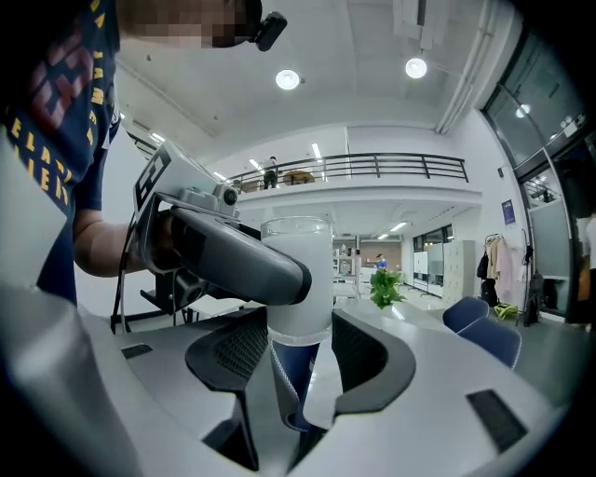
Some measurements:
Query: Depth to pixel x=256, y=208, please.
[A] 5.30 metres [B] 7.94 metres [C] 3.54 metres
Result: C
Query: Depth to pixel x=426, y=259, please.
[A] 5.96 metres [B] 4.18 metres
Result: B
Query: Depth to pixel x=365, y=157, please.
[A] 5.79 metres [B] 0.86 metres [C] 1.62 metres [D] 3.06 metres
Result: D
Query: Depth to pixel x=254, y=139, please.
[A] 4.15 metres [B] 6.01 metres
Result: A
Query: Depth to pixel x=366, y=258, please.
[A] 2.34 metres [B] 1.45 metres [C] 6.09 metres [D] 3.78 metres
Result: C
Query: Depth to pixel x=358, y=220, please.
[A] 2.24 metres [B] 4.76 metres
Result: B
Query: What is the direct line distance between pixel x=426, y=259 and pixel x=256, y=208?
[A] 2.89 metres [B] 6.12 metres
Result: B
